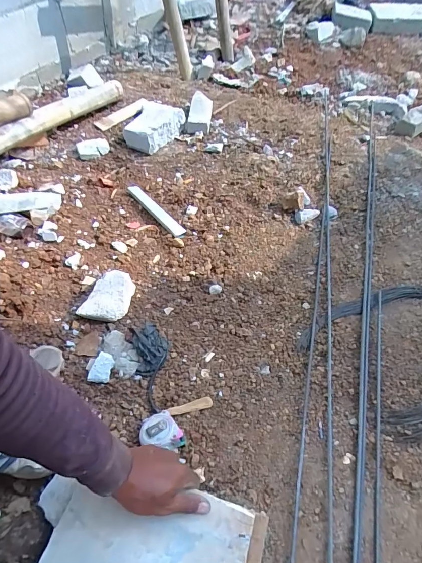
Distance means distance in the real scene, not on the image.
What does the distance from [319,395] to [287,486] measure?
0.172 meters

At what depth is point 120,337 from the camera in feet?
2.299

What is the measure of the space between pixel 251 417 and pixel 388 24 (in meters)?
2.064

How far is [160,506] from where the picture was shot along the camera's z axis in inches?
16.05

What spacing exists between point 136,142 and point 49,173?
0.308 metres

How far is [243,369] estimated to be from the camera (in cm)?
65.5

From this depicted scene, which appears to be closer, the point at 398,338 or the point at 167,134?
the point at 398,338

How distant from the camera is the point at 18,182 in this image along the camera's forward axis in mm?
1059

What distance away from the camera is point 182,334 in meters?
0.717

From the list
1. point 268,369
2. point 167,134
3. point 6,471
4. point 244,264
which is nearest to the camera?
point 6,471

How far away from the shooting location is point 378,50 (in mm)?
1714

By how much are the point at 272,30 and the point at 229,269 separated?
5.202ft

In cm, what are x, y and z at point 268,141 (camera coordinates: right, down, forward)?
(19.8, -48.1, 119.8)

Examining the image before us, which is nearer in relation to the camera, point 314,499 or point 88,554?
point 88,554

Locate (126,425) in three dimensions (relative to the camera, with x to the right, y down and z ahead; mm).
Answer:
(-151, 258, 589)

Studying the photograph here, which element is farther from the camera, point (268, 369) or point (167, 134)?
point (167, 134)

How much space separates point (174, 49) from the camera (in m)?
1.988

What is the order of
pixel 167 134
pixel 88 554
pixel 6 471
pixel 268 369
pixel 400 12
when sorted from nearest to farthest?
1. pixel 88 554
2. pixel 6 471
3. pixel 268 369
4. pixel 167 134
5. pixel 400 12

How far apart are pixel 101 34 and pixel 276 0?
0.997m

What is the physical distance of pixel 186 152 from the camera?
1.209 m

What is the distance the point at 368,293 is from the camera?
0.773m

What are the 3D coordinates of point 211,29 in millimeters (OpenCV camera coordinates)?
(0, -1387, 1942)

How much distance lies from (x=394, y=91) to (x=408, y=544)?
5.386 ft
